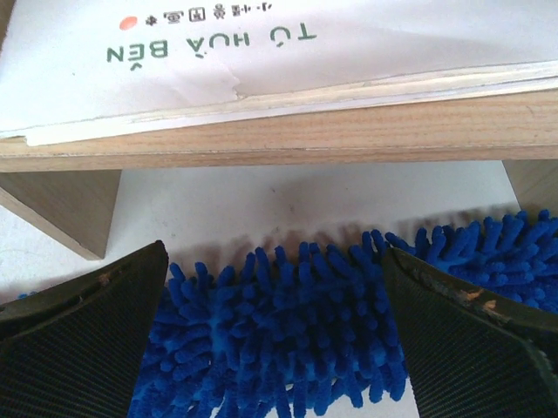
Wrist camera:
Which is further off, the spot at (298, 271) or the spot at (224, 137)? spot at (298, 271)
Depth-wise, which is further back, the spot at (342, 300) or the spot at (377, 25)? spot at (342, 300)
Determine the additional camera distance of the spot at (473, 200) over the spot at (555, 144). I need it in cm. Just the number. 12.5
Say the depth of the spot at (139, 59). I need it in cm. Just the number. 13.8
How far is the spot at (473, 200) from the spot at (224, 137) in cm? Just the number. 21.7
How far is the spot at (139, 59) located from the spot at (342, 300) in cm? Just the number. 15.2
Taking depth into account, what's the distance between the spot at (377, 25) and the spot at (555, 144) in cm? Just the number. 8.8
